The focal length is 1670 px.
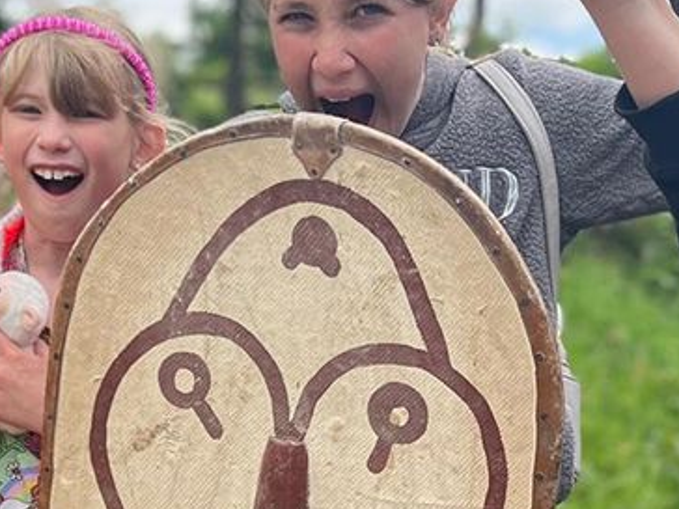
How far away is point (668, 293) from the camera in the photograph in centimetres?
1204

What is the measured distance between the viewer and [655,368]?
9966 millimetres

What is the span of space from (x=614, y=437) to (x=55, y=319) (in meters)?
7.05

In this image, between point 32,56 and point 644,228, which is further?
point 644,228

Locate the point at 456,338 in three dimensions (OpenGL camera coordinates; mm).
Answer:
(115, -83, -1640)

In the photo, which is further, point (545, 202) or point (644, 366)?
point (644, 366)

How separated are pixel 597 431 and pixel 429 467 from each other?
7150mm

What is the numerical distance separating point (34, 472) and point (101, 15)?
24.8 inches

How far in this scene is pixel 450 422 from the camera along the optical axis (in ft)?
5.40

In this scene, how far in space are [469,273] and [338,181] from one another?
17 centimetres

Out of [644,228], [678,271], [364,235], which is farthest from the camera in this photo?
[644,228]

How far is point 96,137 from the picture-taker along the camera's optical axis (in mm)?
2205

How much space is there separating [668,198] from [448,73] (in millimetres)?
424

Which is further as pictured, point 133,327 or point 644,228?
point 644,228

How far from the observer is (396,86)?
1930mm

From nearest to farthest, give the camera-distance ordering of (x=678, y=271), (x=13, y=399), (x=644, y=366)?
(x=13, y=399)
(x=678, y=271)
(x=644, y=366)

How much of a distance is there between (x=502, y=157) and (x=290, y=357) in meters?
0.39

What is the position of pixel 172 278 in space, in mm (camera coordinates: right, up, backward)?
(-176, -26, -1788)

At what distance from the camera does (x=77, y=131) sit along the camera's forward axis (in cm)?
220

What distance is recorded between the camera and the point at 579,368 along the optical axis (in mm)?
9871

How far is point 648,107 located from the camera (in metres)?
1.65

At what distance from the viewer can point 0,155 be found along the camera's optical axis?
2.25 meters

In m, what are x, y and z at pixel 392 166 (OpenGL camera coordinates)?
(0.05, 0.09, -1.66)
